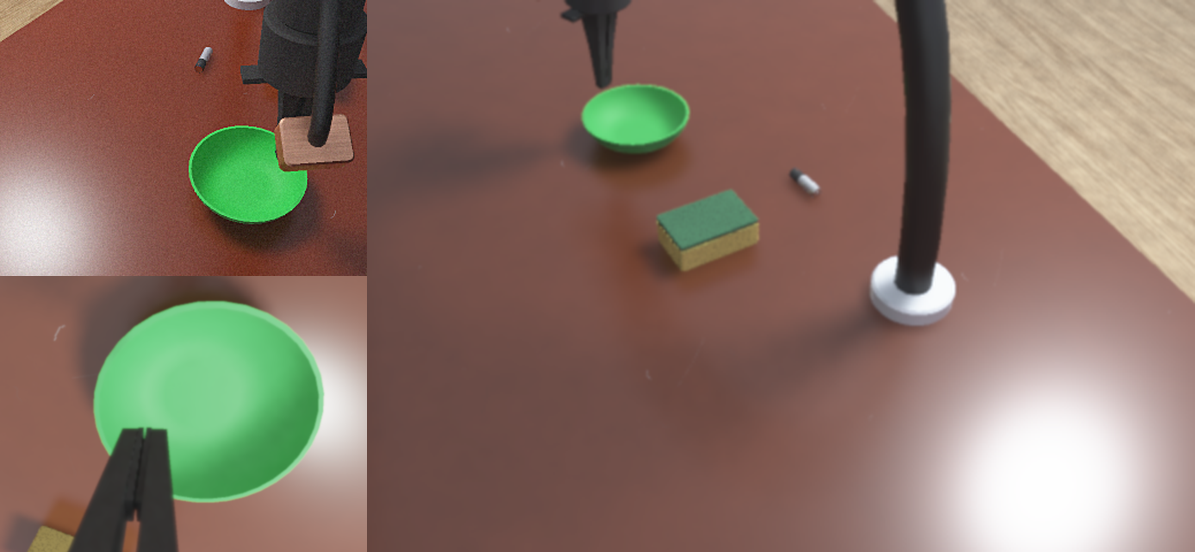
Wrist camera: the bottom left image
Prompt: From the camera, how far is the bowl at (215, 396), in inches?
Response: Roughly 7.7 in.

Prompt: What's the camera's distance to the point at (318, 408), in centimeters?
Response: The camera is 16.4 cm from the point at (318, 408).

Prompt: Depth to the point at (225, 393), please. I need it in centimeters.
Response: About 19.6 cm from the camera.

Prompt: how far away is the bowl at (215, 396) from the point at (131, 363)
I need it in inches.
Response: 2.5 in or so.

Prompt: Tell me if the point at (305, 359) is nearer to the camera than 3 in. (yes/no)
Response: No.

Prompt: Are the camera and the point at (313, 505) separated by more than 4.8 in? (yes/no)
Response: Yes.

